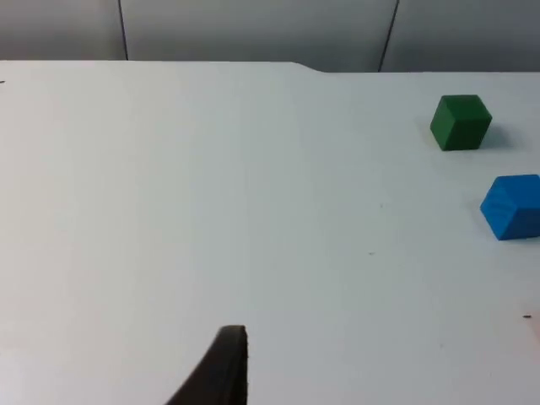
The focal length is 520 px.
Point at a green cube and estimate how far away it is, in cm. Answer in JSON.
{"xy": [461, 122], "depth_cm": 63.6}
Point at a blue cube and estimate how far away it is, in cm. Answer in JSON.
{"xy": [514, 207], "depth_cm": 53.9}
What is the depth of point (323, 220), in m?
0.57
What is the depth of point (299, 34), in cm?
80.2
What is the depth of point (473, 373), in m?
0.46
